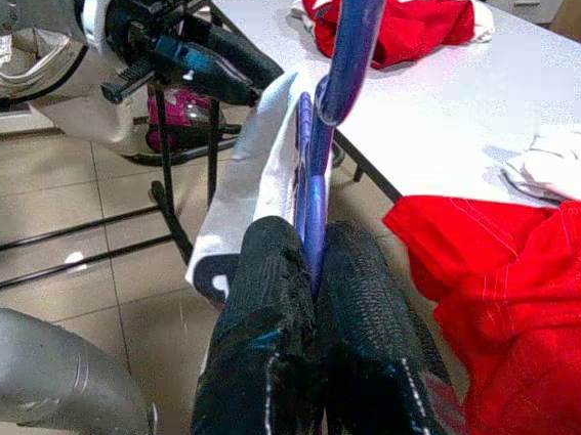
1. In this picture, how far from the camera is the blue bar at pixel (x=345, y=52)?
I'd say 2.5 inches.
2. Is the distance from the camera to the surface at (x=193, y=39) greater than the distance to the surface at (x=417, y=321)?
Yes.
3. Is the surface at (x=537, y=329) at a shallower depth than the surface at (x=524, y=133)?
Yes.
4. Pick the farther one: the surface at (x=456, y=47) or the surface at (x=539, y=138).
Farther: the surface at (x=456, y=47)
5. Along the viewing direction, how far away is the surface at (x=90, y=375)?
Looks like 17.6 inches.
